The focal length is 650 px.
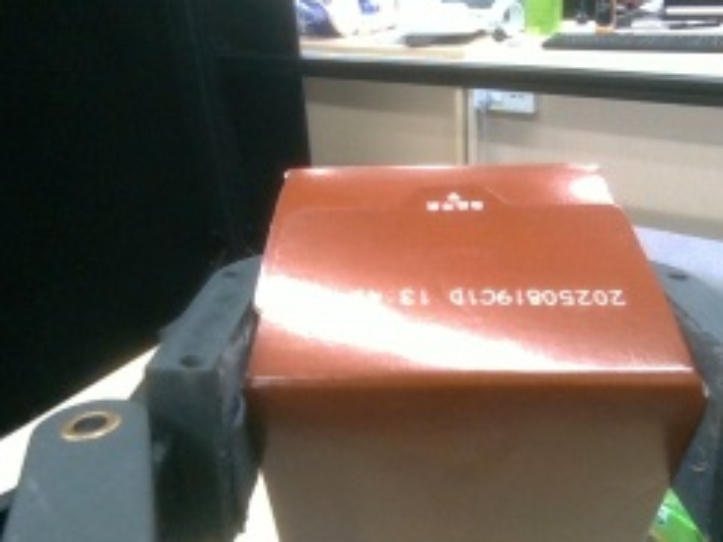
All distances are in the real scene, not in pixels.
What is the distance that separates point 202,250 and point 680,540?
1.523m

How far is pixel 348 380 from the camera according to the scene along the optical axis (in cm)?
7.6

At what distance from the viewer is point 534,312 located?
82 millimetres

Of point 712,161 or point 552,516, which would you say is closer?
point 552,516

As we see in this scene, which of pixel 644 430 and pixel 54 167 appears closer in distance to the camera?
pixel 644 430

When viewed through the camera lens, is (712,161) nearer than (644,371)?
No

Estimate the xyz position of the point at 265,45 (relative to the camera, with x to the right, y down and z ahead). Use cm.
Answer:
(-21.2, -49.9, 142.6)

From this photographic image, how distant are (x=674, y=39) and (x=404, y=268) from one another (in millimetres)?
1633

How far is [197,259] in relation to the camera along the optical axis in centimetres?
169.5

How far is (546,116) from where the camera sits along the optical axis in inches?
62.53

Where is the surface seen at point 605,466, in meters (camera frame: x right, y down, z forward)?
(0.031, 0.025, 0.082)

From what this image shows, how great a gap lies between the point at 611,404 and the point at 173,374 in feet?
0.165

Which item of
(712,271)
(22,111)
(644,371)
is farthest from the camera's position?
(712,271)

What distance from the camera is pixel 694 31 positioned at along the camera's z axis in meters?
1.586

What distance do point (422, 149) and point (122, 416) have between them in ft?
6.124

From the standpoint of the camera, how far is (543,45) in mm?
1574

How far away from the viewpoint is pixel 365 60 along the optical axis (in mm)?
1285

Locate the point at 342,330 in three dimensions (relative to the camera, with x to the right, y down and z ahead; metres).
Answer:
(-0.002, 0.007, 0.081)

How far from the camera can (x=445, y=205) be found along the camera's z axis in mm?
103

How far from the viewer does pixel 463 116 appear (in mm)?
1722

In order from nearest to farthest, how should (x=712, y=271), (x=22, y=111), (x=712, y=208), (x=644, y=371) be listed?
(x=644, y=371), (x=22, y=111), (x=712, y=208), (x=712, y=271)

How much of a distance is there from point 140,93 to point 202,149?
0.192 m

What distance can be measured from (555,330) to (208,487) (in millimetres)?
45
